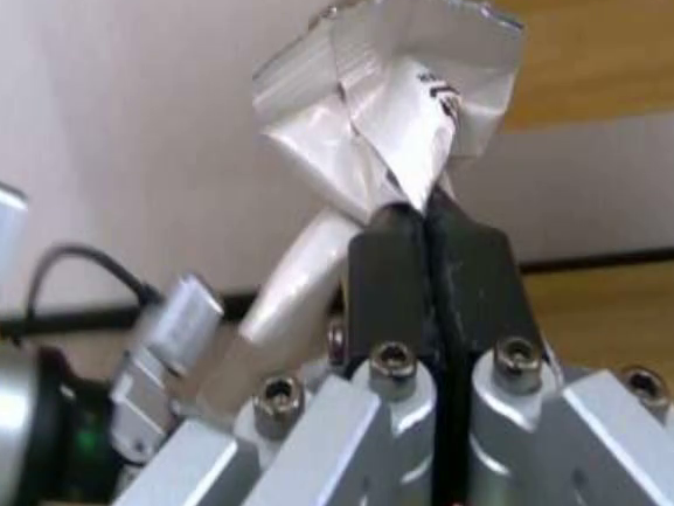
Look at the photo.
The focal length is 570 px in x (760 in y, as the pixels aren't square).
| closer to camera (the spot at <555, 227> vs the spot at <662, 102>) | the spot at <662, 102> |
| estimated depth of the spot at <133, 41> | 1005 mm |
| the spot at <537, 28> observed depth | 424 mm |
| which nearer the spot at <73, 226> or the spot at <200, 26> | the spot at <200, 26> |
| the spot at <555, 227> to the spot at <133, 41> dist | 790 mm |
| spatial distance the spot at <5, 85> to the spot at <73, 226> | 230 mm |
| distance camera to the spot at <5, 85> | 1077 mm |
